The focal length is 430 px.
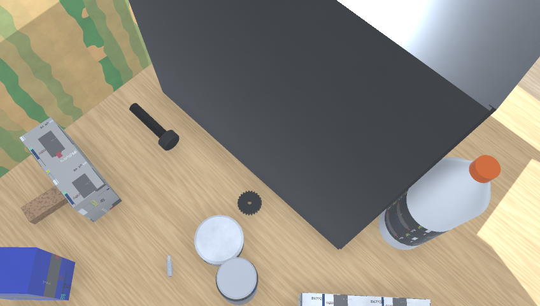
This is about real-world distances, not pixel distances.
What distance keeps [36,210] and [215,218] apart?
316mm

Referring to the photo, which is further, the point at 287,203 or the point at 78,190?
the point at 287,203

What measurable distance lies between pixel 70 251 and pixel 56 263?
80 millimetres

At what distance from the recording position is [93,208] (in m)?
0.731

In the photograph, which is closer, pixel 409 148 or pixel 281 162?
pixel 409 148

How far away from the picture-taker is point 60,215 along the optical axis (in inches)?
30.43

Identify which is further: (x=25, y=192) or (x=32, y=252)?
(x=25, y=192)

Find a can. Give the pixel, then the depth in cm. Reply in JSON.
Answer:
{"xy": [218, 240], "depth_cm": 73.2}

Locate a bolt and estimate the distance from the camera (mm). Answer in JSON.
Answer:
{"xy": [163, 136], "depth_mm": 799}

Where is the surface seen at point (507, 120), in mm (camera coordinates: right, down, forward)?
(491, -67, 884)

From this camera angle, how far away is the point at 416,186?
2.016ft

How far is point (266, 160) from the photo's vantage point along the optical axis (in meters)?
0.703

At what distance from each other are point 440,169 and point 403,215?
0.127m

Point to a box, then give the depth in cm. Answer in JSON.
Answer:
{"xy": [34, 275], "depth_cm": 60.4}

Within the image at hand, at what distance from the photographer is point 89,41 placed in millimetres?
1104

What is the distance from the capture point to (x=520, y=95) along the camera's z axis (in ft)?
2.981

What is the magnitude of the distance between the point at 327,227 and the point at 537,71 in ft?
4.659

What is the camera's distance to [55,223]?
2.516ft

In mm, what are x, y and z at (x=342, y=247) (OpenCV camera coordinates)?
(128, 165, 749)

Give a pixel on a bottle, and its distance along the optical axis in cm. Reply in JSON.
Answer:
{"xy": [439, 201], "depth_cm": 55.8}

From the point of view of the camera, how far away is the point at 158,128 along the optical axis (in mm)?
817
